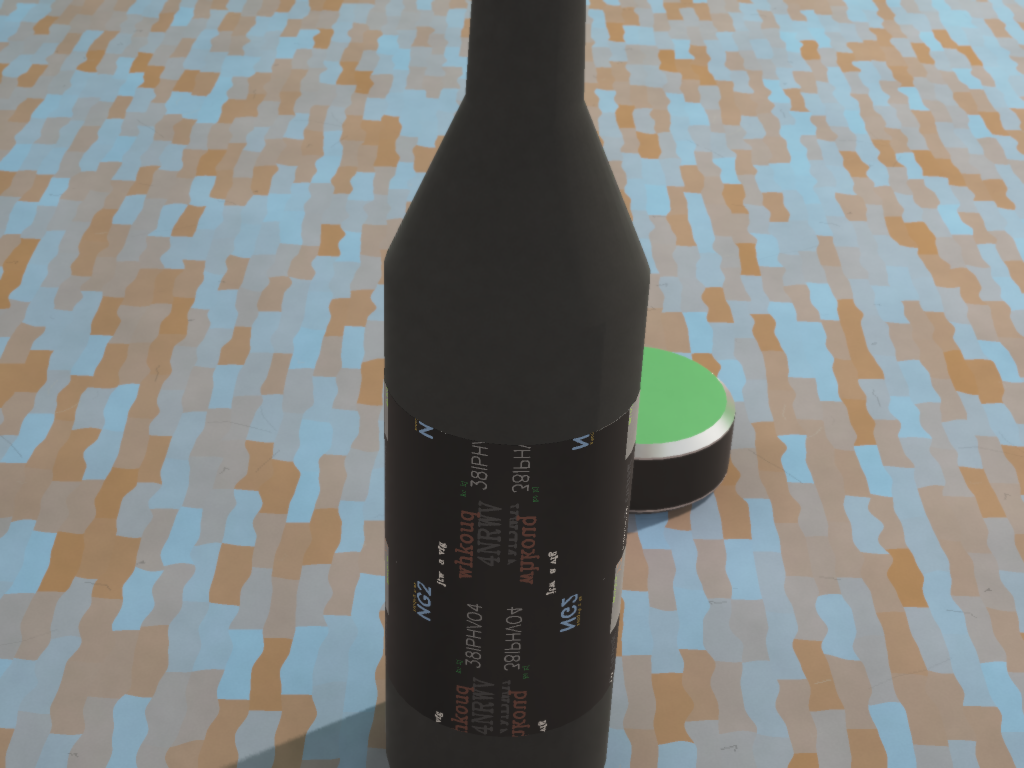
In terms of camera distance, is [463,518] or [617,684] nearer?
[463,518]

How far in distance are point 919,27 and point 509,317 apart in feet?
2.754

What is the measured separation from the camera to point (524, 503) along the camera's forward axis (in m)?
0.479

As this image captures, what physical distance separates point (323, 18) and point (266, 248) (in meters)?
0.343

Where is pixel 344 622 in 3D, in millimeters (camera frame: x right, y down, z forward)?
(-63, 89, 631)

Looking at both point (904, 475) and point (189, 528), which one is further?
point (904, 475)

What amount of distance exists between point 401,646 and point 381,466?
0.641 feet

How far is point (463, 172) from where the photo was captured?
0.448m

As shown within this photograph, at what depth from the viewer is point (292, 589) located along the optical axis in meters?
0.646

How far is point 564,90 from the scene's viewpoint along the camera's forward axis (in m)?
0.440

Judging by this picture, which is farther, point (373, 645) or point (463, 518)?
point (373, 645)

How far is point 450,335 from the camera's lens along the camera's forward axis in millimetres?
454

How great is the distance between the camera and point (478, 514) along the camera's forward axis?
482mm

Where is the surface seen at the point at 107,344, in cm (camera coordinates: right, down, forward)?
(-19.0, -1.9, 79.3)

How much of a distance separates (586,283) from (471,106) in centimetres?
5.6

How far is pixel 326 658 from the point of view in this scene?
61.3 cm

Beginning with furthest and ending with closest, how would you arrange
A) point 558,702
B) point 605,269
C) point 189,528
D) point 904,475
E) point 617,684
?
point 904,475
point 189,528
point 617,684
point 558,702
point 605,269

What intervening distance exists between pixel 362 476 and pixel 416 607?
7.97 inches

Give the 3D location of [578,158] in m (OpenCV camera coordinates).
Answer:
(0.018, -0.060, 0.447)

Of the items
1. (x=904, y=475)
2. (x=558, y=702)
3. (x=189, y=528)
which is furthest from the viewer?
(x=904, y=475)

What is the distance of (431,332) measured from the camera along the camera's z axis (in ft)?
1.502

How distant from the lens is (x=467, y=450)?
1.546 feet

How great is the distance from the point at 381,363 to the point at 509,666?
0.299 m
